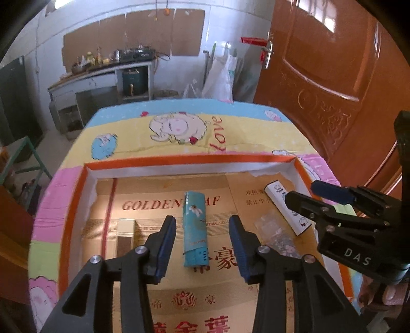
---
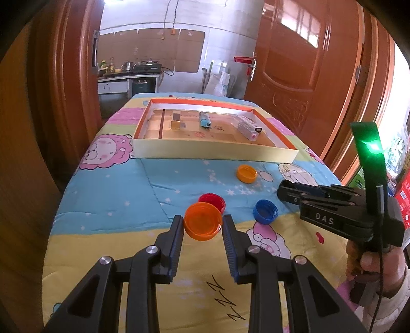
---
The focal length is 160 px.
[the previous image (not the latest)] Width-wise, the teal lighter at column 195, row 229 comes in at 22 mm.
